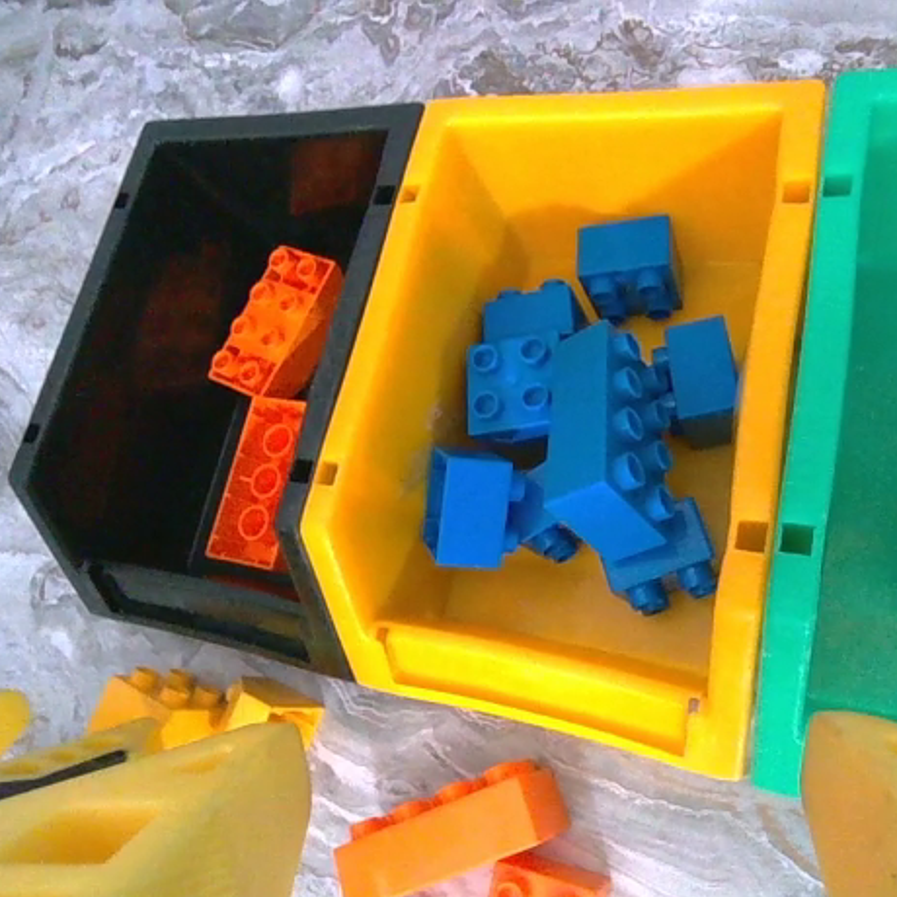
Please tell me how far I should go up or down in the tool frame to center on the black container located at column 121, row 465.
Down 4.7 centimetres
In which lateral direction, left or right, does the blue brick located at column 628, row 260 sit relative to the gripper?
Right
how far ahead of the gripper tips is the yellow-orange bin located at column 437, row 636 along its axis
Around 10.9 centimetres
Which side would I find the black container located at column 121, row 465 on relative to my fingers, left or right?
Left
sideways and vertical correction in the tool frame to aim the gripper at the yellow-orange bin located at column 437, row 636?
Left 3.2 centimetres, down 6.6 centimetres
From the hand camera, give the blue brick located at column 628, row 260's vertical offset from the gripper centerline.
Up 2.7 centimetres
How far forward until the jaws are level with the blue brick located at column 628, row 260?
Around 18.5 centimetres
